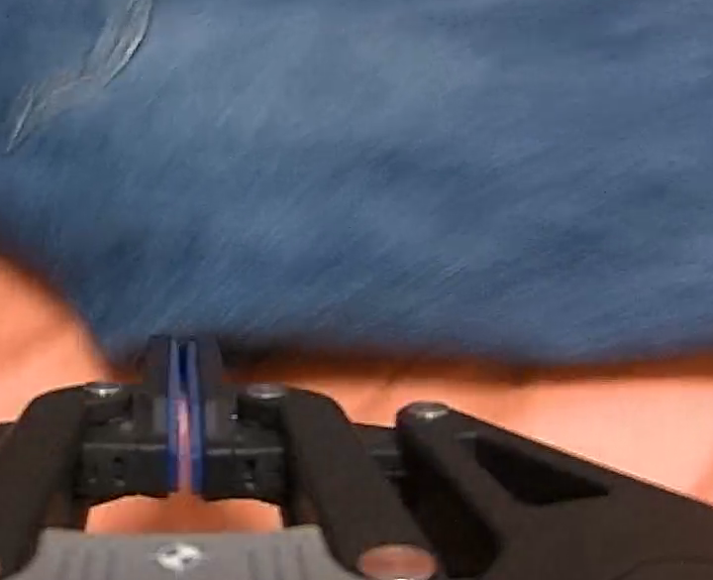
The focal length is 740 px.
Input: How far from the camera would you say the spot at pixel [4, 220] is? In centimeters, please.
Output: About 20.8 centimeters.
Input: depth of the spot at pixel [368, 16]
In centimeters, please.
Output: About 29.2 centimeters.
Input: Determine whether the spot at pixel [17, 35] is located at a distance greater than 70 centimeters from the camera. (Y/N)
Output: N.
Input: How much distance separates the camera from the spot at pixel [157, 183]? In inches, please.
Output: About 8.8 inches.
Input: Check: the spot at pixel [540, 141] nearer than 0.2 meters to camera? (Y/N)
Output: N.
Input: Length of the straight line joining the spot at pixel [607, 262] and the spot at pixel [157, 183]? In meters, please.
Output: About 0.136 meters.
